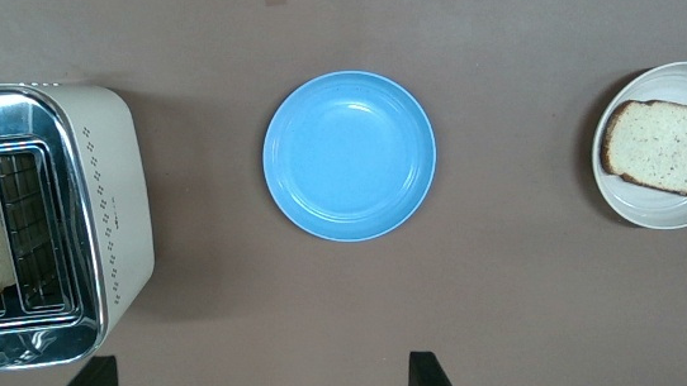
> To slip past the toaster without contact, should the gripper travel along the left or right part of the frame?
right
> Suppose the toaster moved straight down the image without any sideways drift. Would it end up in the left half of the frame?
yes
